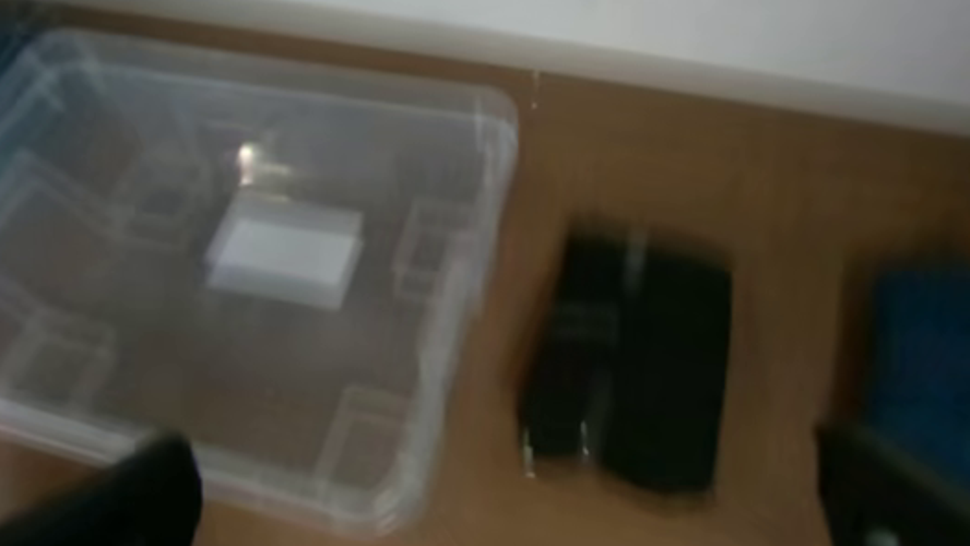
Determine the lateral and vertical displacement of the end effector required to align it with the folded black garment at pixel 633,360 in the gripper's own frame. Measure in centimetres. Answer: Right: 9.9 centimetres; down: 16.6 centimetres.
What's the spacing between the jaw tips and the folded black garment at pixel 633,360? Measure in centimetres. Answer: 32.8 centimetres.
